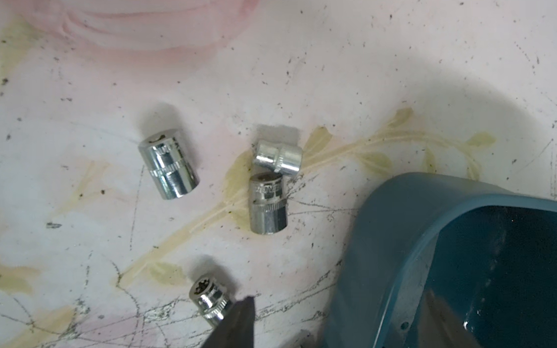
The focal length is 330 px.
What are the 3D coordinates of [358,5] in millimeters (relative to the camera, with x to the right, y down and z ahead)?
(44, -86, 168)

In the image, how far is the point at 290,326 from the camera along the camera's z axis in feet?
0.745

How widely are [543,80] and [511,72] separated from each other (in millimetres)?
37

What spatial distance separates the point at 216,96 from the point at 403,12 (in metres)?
0.113

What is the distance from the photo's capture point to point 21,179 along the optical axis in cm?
16.2

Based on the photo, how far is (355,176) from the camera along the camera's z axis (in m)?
0.203

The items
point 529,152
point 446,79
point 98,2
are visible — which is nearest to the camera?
point 98,2

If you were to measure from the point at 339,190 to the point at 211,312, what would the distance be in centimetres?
9.1

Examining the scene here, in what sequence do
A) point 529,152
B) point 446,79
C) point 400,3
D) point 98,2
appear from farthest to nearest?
point 529,152, point 446,79, point 400,3, point 98,2

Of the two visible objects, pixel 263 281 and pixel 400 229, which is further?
pixel 263 281

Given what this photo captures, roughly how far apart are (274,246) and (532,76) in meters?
0.218

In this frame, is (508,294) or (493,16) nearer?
(493,16)

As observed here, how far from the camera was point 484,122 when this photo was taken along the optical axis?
21.6 cm

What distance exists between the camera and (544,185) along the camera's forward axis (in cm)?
25.5

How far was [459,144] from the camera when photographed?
216 millimetres

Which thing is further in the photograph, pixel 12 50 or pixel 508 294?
pixel 508 294

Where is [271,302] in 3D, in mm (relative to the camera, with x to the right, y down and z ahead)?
(-2, 71, 217)

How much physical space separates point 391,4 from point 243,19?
84 millimetres

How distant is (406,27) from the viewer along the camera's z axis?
0.585ft

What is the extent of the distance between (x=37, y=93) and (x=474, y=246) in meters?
0.281

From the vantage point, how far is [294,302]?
0.221 metres

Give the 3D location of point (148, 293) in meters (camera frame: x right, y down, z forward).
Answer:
(-0.064, 0.056, 0.194)

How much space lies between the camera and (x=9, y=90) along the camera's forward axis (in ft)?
0.491
